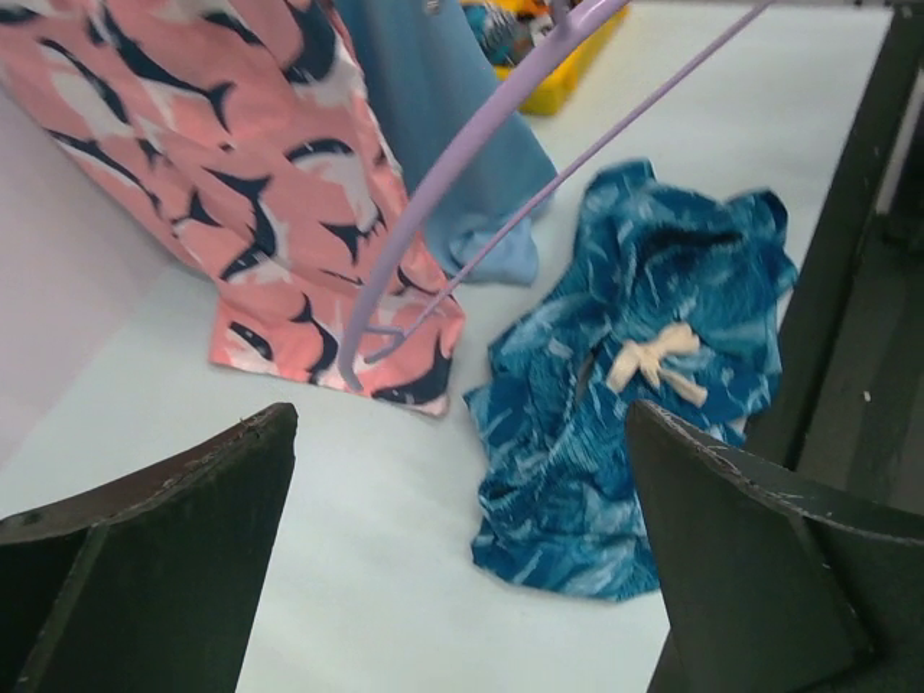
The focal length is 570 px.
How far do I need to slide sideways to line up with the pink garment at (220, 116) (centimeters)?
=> Left 19.3 centimeters.
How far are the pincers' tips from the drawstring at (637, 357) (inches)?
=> Roughly 12.3 inches.
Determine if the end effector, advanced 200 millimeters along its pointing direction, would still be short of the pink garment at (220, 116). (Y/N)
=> Y.
